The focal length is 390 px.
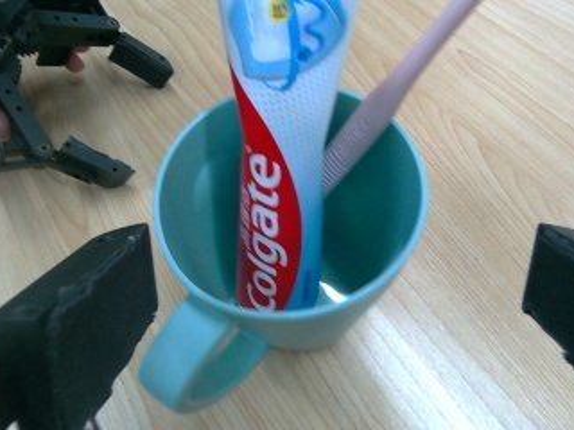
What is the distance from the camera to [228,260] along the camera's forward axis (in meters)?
0.17

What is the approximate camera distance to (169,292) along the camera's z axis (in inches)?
8.57

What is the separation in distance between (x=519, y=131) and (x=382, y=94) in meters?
0.17

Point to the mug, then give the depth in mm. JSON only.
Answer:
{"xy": [373, 223], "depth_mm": 170}

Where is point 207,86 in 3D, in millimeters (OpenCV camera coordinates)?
(-59, -96, 293)

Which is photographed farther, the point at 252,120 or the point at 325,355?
the point at 325,355

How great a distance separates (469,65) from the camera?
0.915 ft

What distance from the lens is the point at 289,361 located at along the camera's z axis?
7.64 inches

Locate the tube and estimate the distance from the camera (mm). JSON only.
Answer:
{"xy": [278, 162], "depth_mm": 116}

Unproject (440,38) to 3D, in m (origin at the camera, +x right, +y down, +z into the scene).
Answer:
(0.044, -0.051, 0.110)

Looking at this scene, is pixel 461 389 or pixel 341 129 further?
pixel 461 389

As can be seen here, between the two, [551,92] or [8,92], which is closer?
[8,92]

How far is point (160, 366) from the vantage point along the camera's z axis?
0.11 meters

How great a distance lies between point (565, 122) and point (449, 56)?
0.305 feet

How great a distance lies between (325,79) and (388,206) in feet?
0.21

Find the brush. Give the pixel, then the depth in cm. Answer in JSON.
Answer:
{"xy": [391, 92], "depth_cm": 12.3}

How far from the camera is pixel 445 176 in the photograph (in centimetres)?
23.6

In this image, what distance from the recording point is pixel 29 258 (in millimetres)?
235

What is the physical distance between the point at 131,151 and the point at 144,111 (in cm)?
3.5

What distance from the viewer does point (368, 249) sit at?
18.3 centimetres
